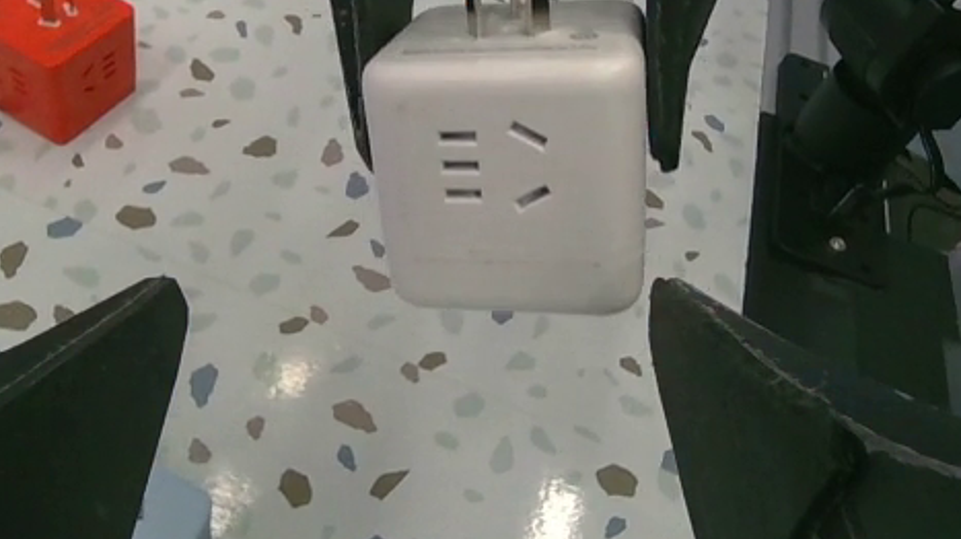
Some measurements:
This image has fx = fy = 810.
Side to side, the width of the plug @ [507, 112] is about 55 millimeters.
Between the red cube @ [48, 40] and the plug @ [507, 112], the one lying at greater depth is the red cube.
